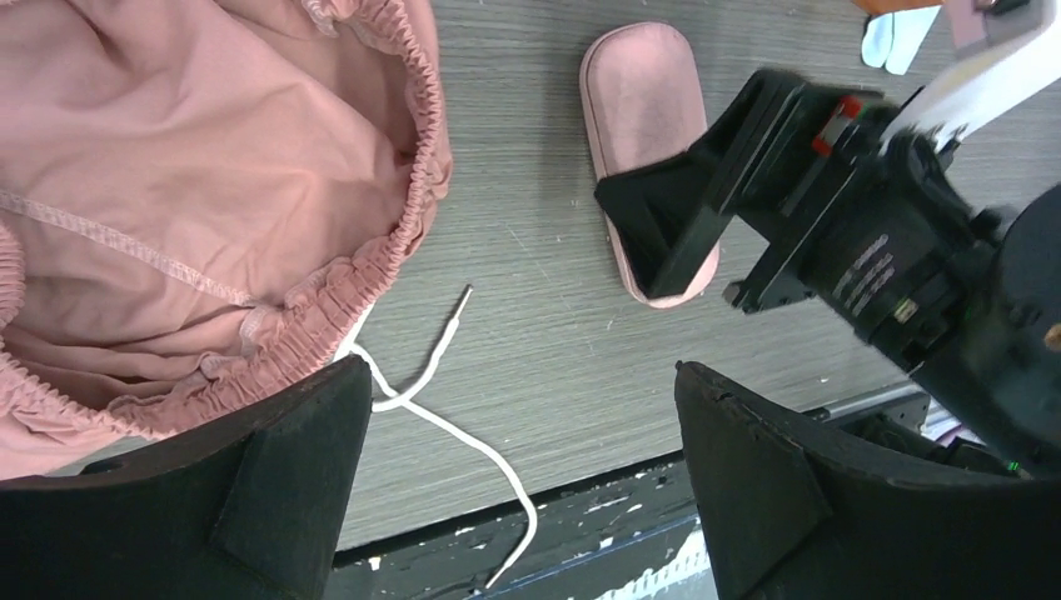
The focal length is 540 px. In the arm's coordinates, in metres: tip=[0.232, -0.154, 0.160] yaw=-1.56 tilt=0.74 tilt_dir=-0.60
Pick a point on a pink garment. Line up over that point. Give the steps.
Pink garment: at (227, 163)
Going straight down, the gripper lands at: (390, 266)
Offset right in the picture ≈ -0.066 m
Offset up in the picture ≈ 0.052 m
Picture right, in the arm's axes = (cos(yaw), sin(yaw)) = (cos(-1.56), sin(-1.56)) = (0.011, -1.000)
Picture up, in the arm's axes = (-sin(yaw), cos(yaw)) = (1.000, 0.011)
Move = offset right × picture right + offset up × picture up = -0.066 × (0.011, -1.000) + 0.052 × (1.000, 0.011) = (0.051, 0.067) m
Goal = tip + move = (0.232, -0.154) + (0.051, 0.067) = (0.283, -0.087) m
Distance to move = √(0.051² + 0.067²) = 0.084 m
Lined up to begin with (within 0.02 m)? 0.084 ≥ 0.02, so no
